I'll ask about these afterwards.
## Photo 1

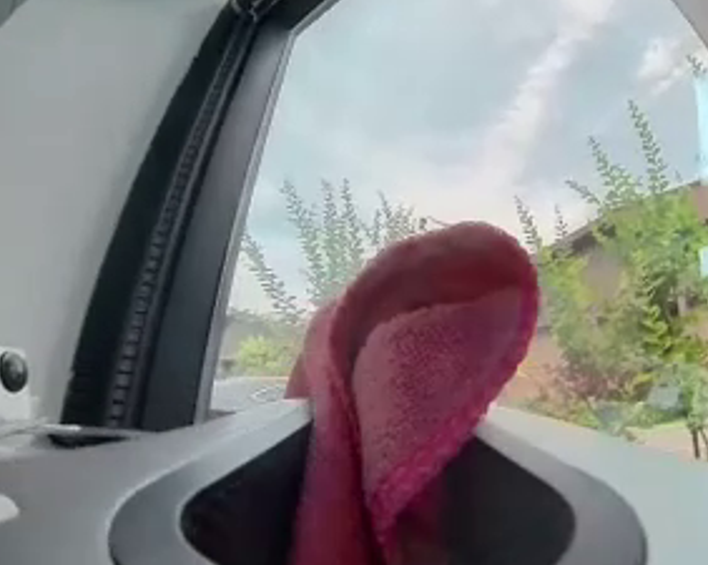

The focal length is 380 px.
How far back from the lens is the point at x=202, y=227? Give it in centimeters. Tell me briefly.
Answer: It's 42.2 cm away.
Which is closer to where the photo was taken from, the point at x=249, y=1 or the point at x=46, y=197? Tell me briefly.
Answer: The point at x=46, y=197 is in front.
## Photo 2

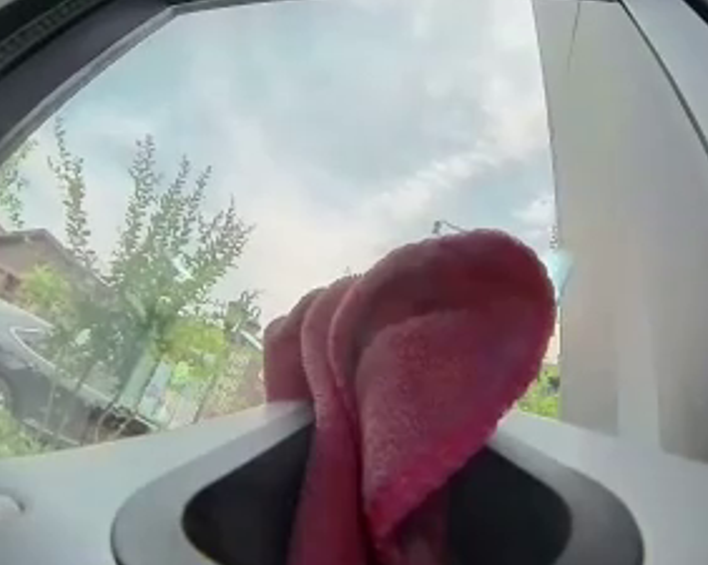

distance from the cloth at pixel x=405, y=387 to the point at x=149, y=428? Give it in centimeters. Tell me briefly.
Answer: About 360.3 cm, straight-line.
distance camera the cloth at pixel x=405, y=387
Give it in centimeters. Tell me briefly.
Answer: The cloth at pixel x=405, y=387 sits about 8.3 cm away.
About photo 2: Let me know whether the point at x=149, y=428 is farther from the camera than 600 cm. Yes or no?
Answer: No.
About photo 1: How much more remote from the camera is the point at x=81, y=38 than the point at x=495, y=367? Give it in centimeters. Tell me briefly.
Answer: 29.3 cm farther.
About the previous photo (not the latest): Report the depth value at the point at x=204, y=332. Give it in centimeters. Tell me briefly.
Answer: Close to 40.4 cm.
